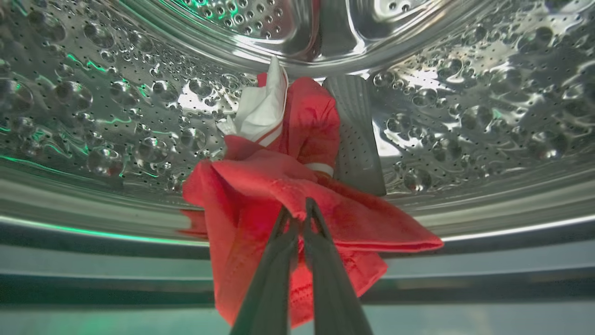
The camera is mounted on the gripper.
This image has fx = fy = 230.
Input: For this image, determine the depth of pixel x=542, y=13. Answer in inches.
Output: 8.4 inches
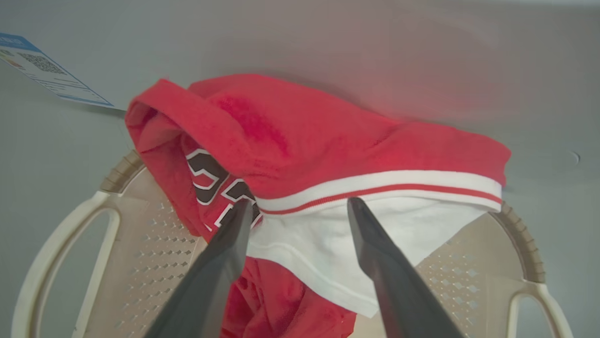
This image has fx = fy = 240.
Input: For this image, determine the depth of the basket at x=58, y=247. Answer in inches.
Output: 4.5 inches
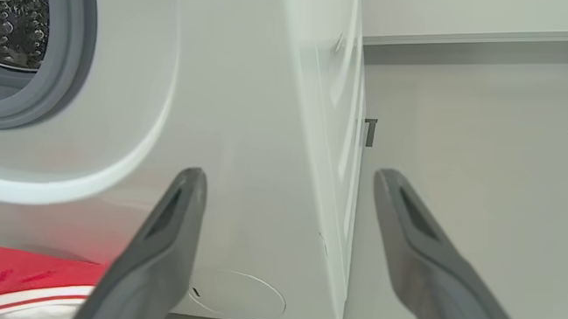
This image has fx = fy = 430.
Input: For this image, determine the depth of pixel x=236, y=279. Answer in inches.
Output: 15.0 inches
